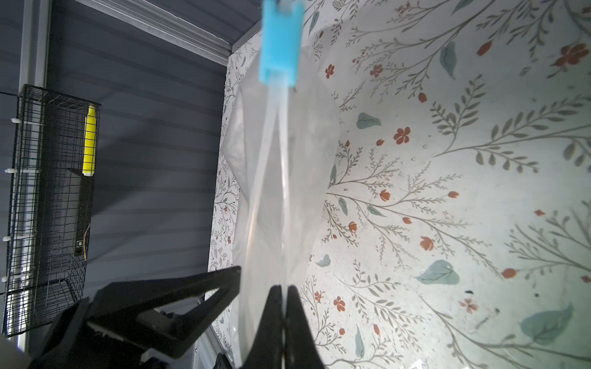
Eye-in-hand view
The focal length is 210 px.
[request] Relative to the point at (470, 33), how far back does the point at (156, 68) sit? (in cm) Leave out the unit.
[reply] 36.8
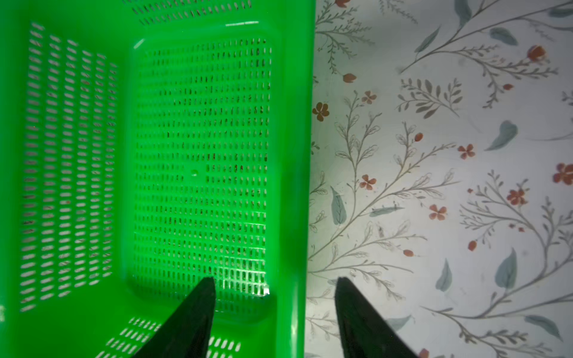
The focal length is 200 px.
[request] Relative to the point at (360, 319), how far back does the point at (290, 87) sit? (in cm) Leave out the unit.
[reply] 4.3
